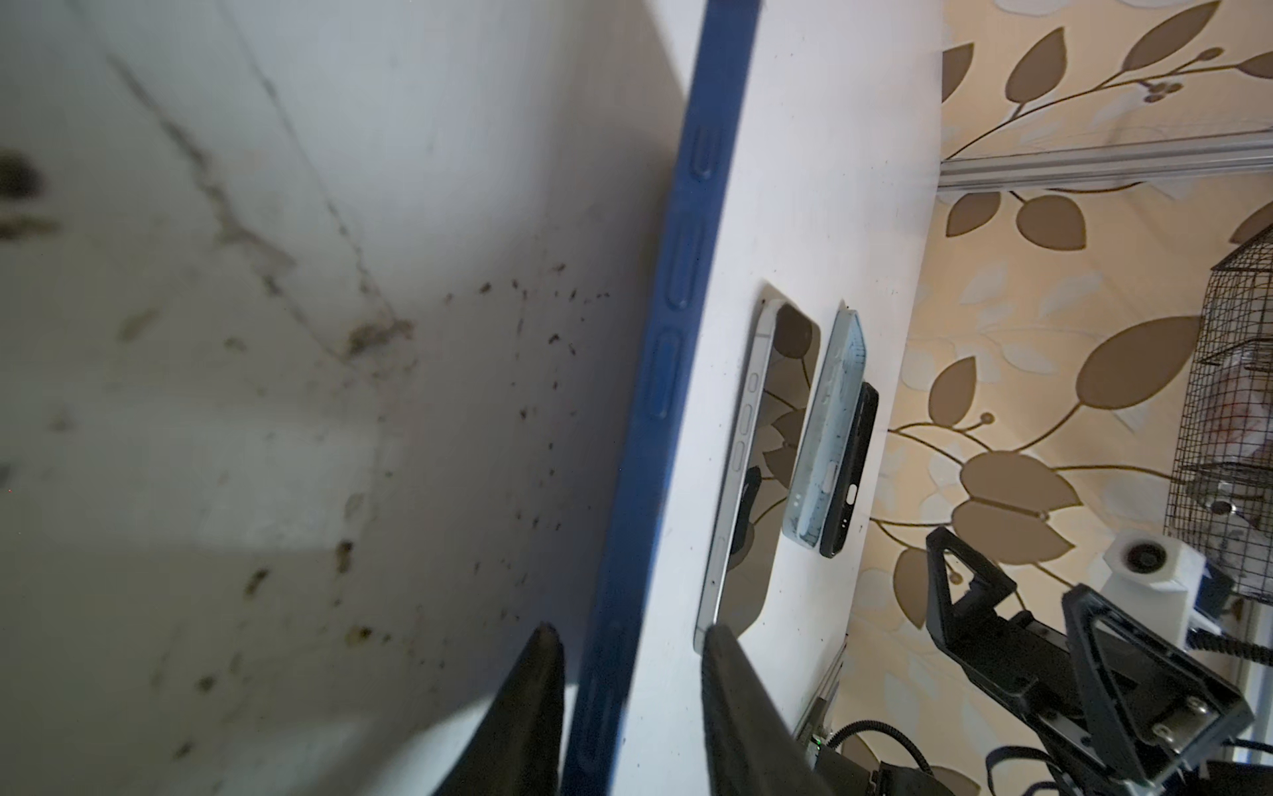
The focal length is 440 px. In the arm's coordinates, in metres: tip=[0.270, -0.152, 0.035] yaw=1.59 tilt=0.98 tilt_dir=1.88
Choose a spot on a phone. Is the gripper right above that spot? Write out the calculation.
Phone: pixel (776, 391)
Spot straight below the gripper: (548, 609)
Error right in the picture ≈ 0.123 m
Error up in the picture ≈ 0.031 m
Picture right, in the arm's axes = (cos(yaw), sin(yaw)) = (cos(1.59), sin(1.59)) = (-0.019, 1.000)
Picture up, in the arm's axes = (-sin(yaw), cos(yaw)) = (-1.000, -0.019)
Move = error right × picture right + error up × picture up = 0.123 × (-0.019, 1.000) + 0.031 × (-1.000, -0.019) = (-0.033, 0.122) m
Target = tip + move = (0.270, -0.152) + (-0.033, 0.122) = (0.237, -0.030) m
Length of the move = √((-0.033)² + 0.122²) = 0.126 m
Lined up (within 0.02 m)? 0.126 ≥ 0.02, so no
